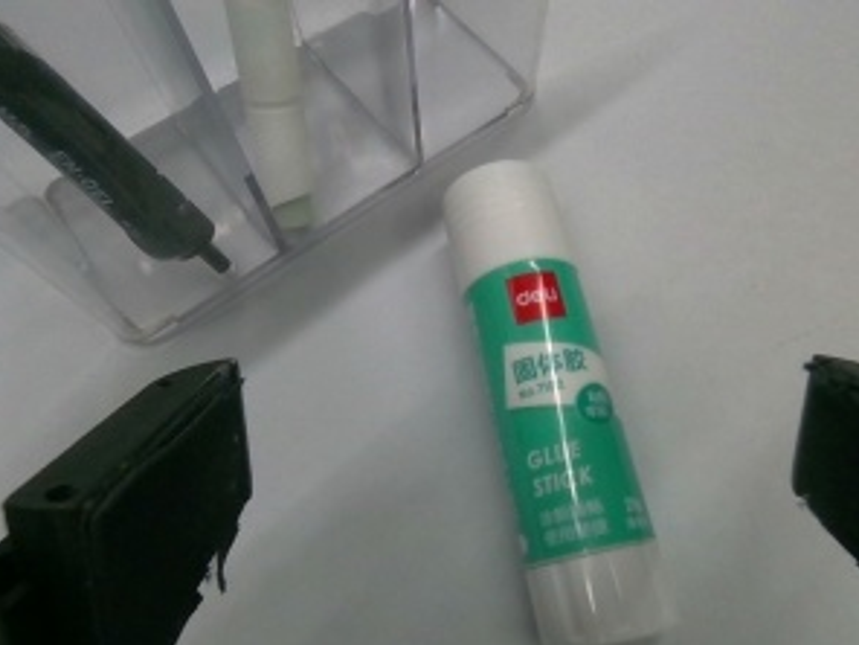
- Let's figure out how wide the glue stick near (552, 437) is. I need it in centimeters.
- 2.3 cm
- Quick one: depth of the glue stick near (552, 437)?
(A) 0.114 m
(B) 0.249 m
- (A) 0.114 m
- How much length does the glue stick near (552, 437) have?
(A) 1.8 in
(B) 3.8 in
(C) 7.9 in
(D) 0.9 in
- (B) 3.8 in
